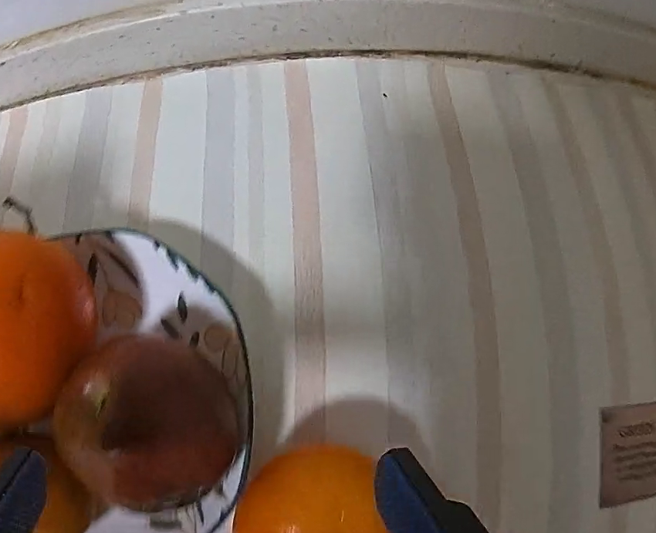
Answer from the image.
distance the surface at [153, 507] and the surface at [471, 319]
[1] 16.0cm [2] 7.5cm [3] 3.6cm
[1] 16.0cm
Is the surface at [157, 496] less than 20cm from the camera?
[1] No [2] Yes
[2] Yes
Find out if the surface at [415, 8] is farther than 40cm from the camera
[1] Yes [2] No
[2] No
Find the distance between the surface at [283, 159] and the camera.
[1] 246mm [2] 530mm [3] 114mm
[1] 246mm
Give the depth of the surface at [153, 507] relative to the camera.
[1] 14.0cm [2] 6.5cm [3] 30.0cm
[1] 14.0cm
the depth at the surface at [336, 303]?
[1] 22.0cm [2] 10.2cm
[1] 22.0cm
